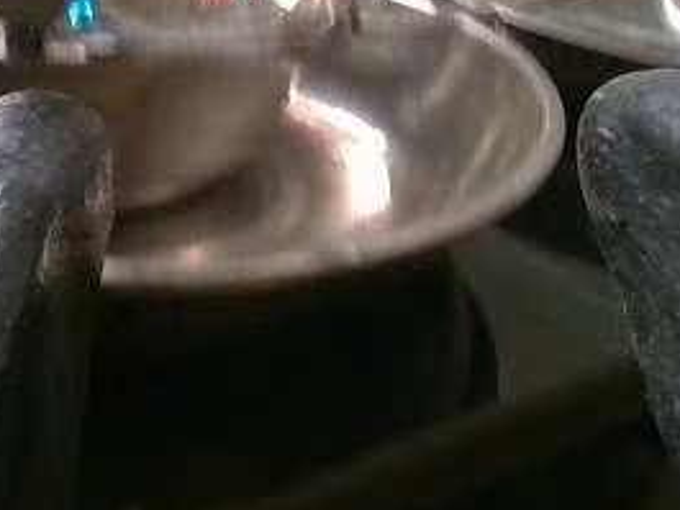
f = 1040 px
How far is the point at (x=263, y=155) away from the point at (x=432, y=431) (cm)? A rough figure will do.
8
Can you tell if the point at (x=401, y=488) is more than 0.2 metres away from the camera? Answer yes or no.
No.
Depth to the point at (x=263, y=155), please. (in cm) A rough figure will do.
23
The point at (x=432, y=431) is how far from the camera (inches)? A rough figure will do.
7
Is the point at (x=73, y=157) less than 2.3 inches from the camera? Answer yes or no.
No.
